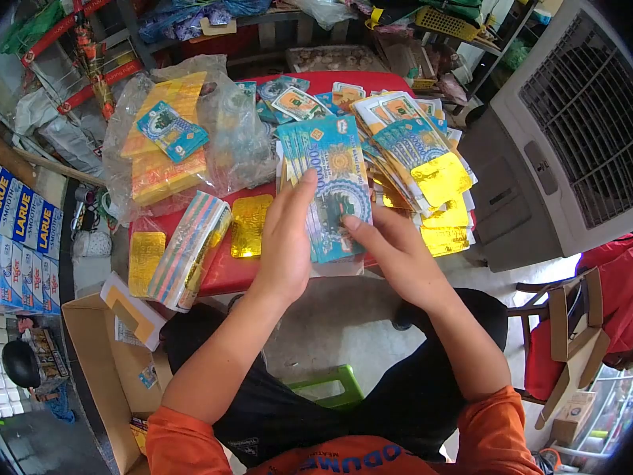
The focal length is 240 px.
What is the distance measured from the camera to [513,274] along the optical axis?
0.899m

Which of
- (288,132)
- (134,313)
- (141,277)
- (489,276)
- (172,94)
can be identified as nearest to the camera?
(288,132)

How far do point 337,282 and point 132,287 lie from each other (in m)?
0.619

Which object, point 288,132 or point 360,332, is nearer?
point 288,132

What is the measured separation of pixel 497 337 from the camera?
0.350m

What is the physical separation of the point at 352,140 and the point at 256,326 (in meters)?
0.209

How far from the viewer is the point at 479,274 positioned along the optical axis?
34.52 inches

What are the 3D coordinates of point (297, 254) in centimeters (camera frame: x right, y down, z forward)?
(-1.7, 1.5, 21.8)

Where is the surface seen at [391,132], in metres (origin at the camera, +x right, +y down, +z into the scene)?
(0.119, -0.163, 0.343)

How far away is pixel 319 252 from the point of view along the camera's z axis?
25.4cm

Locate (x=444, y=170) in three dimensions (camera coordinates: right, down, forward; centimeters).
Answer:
(19.8, -10.3, 32.9)

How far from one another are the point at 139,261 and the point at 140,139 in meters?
0.205

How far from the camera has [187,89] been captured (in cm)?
34.6

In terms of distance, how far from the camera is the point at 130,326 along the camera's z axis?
45.8 cm

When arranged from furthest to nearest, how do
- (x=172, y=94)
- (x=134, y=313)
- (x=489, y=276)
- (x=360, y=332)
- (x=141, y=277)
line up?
(x=489, y=276), (x=360, y=332), (x=134, y=313), (x=172, y=94), (x=141, y=277)

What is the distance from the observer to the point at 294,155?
233 mm

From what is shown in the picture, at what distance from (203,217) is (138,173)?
0.486 ft

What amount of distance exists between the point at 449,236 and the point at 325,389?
0.656 metres

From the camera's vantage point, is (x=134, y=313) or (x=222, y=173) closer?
(x=222, y=173)

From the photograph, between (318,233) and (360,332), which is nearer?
(318,233)

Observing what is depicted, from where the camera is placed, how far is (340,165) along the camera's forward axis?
9.37 inches

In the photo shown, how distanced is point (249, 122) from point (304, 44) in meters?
0.961

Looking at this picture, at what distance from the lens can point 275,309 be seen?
0.752 ft
